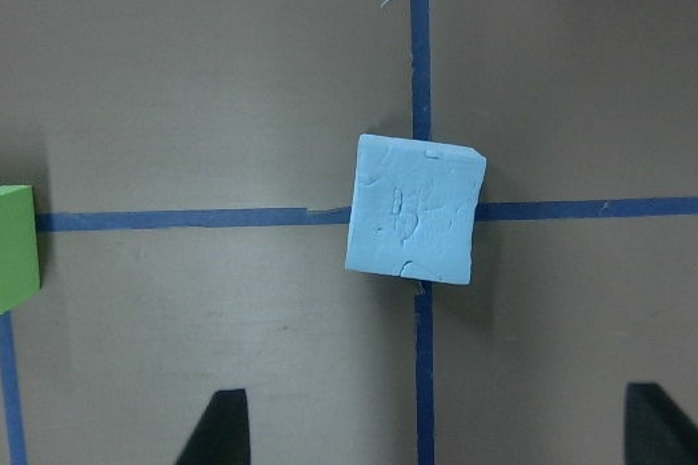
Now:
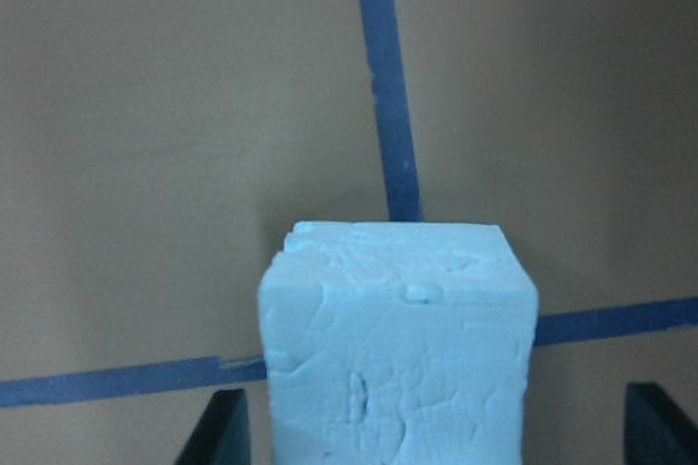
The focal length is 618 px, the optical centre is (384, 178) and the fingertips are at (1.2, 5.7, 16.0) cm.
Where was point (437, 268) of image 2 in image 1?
[440, 149]
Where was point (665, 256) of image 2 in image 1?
[561, 174]
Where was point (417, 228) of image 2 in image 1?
[428, 142]
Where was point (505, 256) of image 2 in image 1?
[473, 151]
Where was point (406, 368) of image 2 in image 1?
[422, 189]
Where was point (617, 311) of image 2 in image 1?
[533, 204]
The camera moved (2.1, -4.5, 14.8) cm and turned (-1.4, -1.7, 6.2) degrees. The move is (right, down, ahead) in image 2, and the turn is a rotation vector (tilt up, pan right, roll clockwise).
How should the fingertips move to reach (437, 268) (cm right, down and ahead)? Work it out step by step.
In image 1: (440, 149)
Lens distortion: small
With the camera's turn undone = (440, 149) rotated by (1.4, 1.7, -6.2) degrees = (454, 127)
Disparity in y = 127 - 268 = -141 px
Pixels from centre = 127 - 178 = -51 px
Depth = (focal length * move down - pixels from centre * move ahead) / disparity = (618 * (-4.5) - (-51) * 14.8) / (-141) = (-2781 - (-754.8)) / (-141) = -2026.2 / (-141) = 14.4 cm
Right of the camera = (x - centre x) * depth / focal length = (437 - 384) * 14.4 / 618 = 1.2 cm
Down from the camera = (y - centre y) * depth / focal length = (268 - 178) * 14.4 / 618 = 2.1 cm
From the fingertips = (right, down, depth) - fingertips = (1.2, 2.1, 14.4) - (1.2, 5.7, 16.0) = (0.0, -3.6, -1.6) cm
Between the fingers? no
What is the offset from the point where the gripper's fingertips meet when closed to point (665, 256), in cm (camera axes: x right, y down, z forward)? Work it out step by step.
In image 1: (561, 174)
Lens distortion: small
With the camera's turn undone = (561, 174) rotated by (1.4, 1.7, -6.2) degrees = (579, 139)
Disparity in y = 139 - 256 = -117 px
Pixels from centre = 139 - 178 = -39 px
Depth = (focal length * move down - pixels from centre * move ahead) / disparity = (618 * (-4.5) - (-39) * 14.8) / (-117) = (-2781 - (-577.2)) / (-117) = -2203.8 / (-117) = 18.8 cm
Right of the camera = (x - centre x) * depth / focal length = (665 - 384) * 18.8 / 618 = 8.5 cm
Down from the camera = (y - centre y) * depth / focal length = (256 - 178) * 18.8 / 618 = 2.4 cm
From the fingertips = (right, down, depth) - fingertips = (8.5, 2.4, 18.8) - (1.2, 5.7, 16.0) = (7.3, -3.3, 2.8) cm
Between the fingers? no
